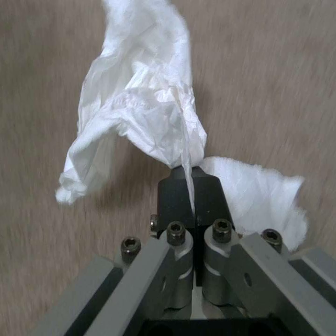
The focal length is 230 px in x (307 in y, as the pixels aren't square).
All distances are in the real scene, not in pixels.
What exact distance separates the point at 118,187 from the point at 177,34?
89 mm

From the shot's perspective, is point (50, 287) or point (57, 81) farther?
point (57, 81)

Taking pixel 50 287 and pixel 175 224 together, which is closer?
pixel 175 224

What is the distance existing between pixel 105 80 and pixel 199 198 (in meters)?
0.088

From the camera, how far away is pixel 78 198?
153 millimetres

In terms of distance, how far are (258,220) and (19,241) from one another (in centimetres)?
15.1

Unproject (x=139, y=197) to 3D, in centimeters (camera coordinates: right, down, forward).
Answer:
(-2.0, 1.5, 15.5)

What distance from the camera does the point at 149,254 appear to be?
81mm

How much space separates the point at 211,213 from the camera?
0.107m

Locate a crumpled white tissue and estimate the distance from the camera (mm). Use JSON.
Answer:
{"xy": [141, 102], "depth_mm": 139}

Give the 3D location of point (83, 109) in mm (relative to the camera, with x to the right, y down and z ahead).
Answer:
(-57, -29, 151)

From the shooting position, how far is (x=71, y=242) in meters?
0.145

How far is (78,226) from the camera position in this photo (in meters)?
0.149

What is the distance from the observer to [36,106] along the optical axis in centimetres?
17.6

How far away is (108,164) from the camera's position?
0.495 feet

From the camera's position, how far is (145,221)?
152 millimetres

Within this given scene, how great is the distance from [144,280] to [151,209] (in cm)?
8.3

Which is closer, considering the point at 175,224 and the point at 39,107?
the point at 175,224
